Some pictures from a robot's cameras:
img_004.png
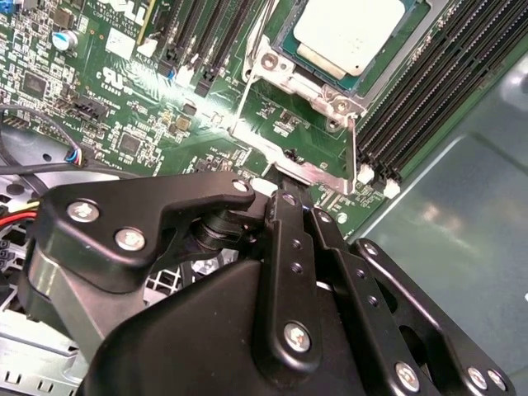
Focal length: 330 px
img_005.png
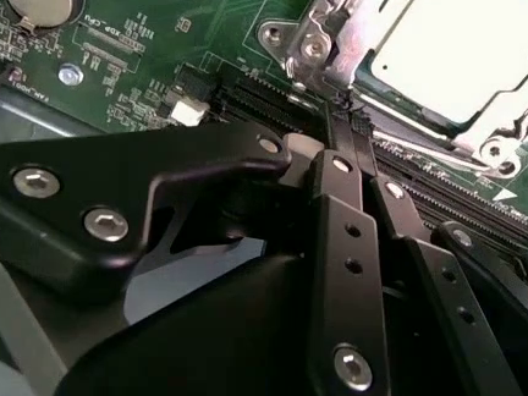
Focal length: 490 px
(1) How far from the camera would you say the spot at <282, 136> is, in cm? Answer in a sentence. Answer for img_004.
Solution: It's about 19.7 cm away.
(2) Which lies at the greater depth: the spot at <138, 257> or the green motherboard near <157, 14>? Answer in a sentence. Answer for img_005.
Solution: The green motherboard near <157, 14> is further.
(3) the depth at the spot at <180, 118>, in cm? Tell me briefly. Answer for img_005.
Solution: Close to 14.9 cm.
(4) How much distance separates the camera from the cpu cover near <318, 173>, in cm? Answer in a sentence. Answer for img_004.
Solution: I'd say 16.4 cm.
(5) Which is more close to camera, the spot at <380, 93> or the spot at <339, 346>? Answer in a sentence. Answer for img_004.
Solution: Pretty sure it's the spot at <339, 346>.
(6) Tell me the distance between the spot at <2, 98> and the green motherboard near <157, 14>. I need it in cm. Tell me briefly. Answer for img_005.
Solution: Estimated: 6.2 cm.
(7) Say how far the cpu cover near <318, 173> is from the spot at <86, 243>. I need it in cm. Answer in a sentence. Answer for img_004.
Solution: I'd say 11.9 cm.
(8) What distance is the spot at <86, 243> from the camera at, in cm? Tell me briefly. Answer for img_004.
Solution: Maybe 6.4 cm.
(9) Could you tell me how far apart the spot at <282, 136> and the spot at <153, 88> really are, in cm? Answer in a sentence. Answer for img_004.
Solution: I get 7.8 cm.
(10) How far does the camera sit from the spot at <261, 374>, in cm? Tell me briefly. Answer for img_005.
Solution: Around 6.8 cm.
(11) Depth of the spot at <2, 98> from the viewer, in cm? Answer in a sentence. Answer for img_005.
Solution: It's 16.7 cm away.
